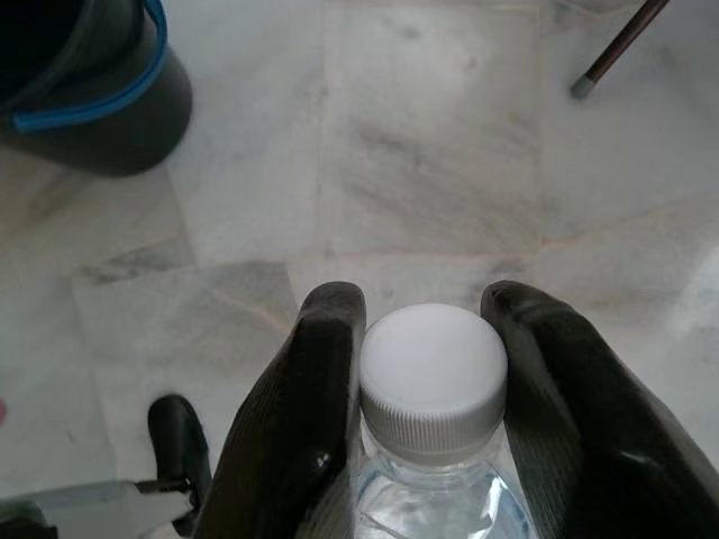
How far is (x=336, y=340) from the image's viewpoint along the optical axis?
70 mm

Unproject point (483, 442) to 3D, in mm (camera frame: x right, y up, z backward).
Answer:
(22, -31, -79)

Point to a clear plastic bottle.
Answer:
[431, 449]

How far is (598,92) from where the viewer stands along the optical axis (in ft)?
2.178

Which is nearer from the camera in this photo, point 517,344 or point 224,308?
point 517,344

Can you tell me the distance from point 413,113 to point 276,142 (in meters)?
0.208

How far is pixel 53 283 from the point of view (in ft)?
2.250

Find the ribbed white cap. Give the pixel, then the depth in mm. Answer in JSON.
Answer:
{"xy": [431, 371], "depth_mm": 78}

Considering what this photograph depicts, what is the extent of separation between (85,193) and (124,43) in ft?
0.995

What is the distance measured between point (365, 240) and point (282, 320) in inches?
6.58

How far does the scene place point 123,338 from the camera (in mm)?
671

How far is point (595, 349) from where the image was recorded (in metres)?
0.067

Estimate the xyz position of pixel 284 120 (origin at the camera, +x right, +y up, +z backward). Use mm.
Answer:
(-111, 217, -680)

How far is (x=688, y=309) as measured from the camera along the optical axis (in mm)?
638

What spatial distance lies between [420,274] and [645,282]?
32.0 centimetres

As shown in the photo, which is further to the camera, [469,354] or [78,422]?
[78,422]

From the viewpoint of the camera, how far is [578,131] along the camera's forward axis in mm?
659

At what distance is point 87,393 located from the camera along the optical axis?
26.35 inches
